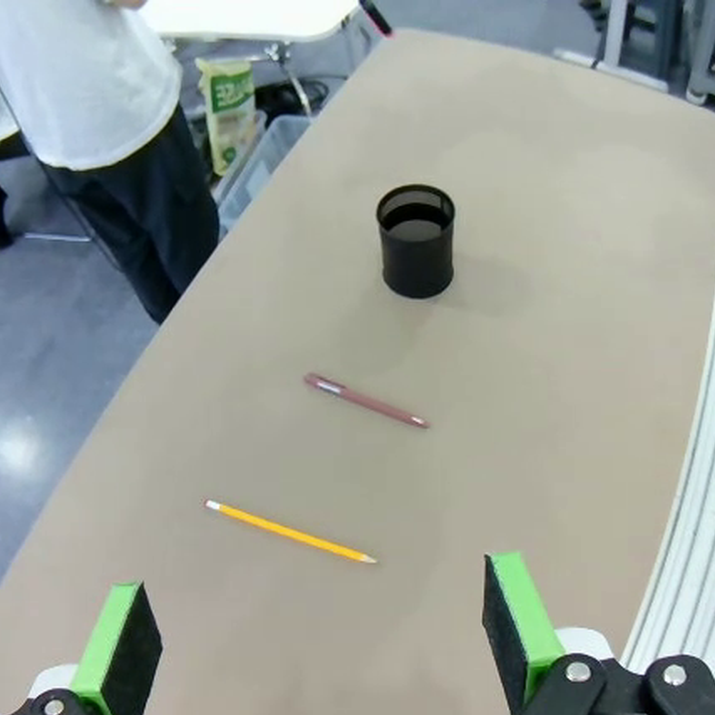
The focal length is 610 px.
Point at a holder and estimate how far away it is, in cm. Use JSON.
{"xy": [419, 241], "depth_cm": 58.5}
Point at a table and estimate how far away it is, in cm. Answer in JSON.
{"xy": [560, 419], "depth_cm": 58.4}
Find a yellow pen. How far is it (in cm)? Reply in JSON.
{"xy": [288, 531], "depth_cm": 58.1}
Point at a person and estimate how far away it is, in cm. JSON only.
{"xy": [108, 101], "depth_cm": 95.1}
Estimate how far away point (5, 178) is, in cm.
252.3
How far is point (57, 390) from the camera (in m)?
1.910
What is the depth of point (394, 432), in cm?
61.0
